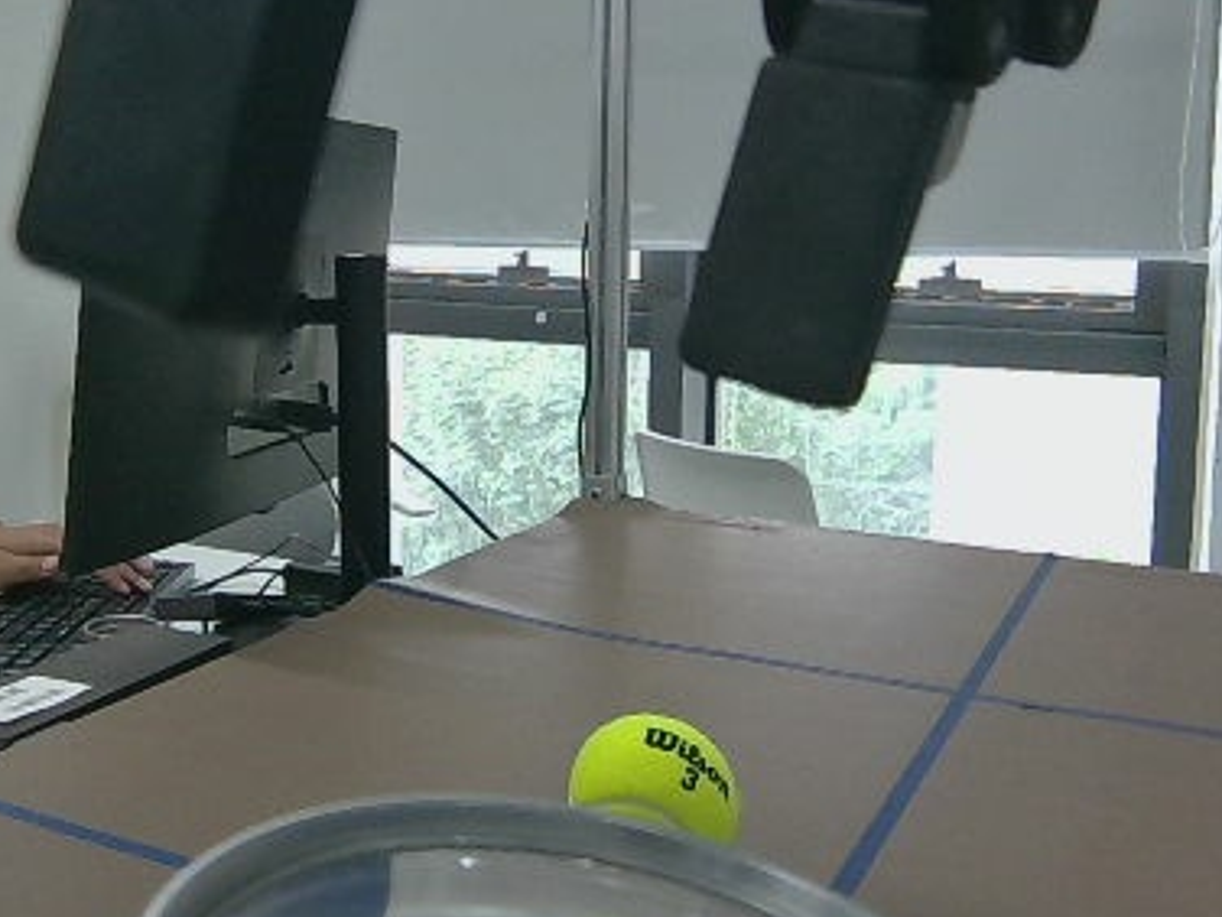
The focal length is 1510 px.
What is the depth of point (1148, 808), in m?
0.70
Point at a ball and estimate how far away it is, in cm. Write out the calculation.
Pixel: (645, 765)
Opposite edges: (579, 749), (740, 791)
Size in the image = sqrt((740 - 579)^2 + (791 - 749)^2) = 166 px
Physical size ≈ 6.6 cm
Distance from the camera = focal length * physical size / size in the image = 1510 * 6.6 / 166 = 60.0 cm
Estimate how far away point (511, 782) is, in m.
0.71
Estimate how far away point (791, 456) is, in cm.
283.1
